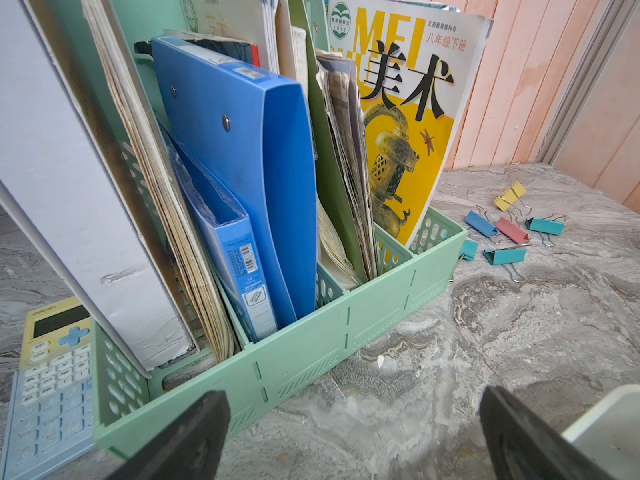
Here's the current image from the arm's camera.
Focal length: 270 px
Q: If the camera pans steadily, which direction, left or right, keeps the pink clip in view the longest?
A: right
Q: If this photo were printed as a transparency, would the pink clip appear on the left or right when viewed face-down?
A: left
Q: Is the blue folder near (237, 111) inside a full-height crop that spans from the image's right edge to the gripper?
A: no
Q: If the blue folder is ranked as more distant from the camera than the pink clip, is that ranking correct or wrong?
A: wrong
